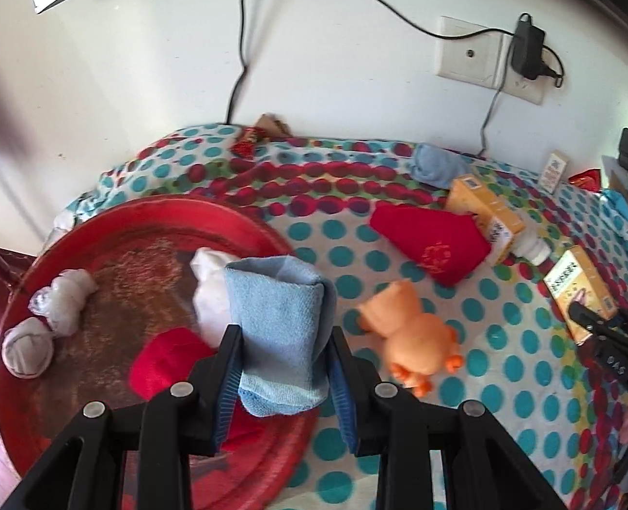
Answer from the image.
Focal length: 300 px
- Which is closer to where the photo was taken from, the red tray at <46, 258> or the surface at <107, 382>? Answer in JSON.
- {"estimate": "surface at <107, 382>"}
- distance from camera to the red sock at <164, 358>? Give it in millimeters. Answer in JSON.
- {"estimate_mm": 166}
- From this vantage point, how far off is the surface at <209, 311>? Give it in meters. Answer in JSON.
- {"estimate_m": 0.205}
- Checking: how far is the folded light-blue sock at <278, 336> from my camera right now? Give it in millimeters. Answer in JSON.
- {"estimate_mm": 98}
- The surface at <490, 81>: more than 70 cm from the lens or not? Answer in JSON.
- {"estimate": false}
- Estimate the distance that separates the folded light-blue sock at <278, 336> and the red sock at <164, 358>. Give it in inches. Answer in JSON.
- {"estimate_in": 4.5}
